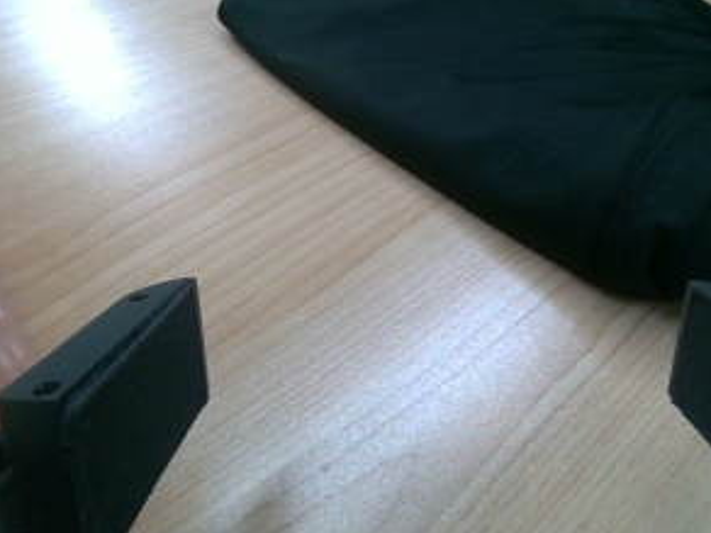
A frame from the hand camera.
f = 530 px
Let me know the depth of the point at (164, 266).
It's about 16.8 centimetres away.
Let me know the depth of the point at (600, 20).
It's about 20.3 centimetres away.
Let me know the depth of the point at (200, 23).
It's about 27.2 centimetres away.
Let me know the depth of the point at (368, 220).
It's about 17.5 centimetres away.
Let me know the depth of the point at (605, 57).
It's about 18.4 centimetres away.
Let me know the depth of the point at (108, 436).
It's about 6.8 centimetres away.
